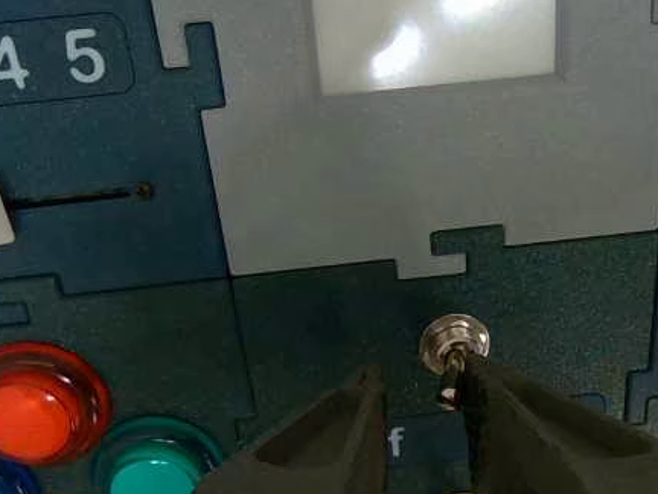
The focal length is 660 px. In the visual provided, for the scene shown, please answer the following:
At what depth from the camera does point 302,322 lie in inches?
6.15

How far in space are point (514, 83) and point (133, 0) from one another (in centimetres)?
7.8

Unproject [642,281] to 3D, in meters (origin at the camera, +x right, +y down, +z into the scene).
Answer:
(0.075, 0.008, 0.153)

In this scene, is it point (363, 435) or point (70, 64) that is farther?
point (70, 64)

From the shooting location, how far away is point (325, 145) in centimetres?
14.2

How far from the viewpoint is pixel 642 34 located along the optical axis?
0.440 feet

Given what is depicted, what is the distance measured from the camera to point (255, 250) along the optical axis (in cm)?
15.0

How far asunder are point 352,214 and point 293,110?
0.085 feet

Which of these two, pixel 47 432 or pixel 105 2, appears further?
pixel 47 432

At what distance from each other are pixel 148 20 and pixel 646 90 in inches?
4.09

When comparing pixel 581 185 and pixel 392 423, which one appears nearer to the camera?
pixel 581 185

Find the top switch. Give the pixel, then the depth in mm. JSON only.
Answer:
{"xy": [451, 349], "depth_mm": 154}

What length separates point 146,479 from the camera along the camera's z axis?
0.161 m

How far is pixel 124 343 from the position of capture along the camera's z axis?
158 mm

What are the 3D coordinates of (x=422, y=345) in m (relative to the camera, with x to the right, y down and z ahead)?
(0.023, 0.024, 0.158)

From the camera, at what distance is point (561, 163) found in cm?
14.3

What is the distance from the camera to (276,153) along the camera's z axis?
0.142m

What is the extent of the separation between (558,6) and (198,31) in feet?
0.238
